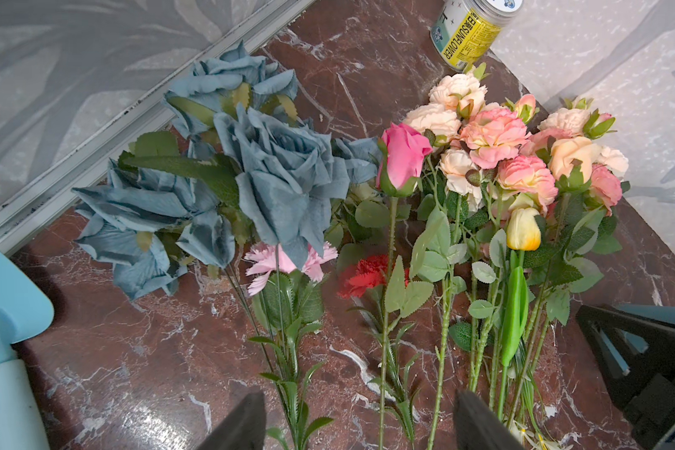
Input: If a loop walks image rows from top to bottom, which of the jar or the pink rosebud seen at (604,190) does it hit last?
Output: the pink rosebud
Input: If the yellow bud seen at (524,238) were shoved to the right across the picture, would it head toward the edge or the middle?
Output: the edge
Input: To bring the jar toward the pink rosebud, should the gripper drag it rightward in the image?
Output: yes
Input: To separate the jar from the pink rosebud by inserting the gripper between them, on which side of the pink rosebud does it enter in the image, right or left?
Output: left
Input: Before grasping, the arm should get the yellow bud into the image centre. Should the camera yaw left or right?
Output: right
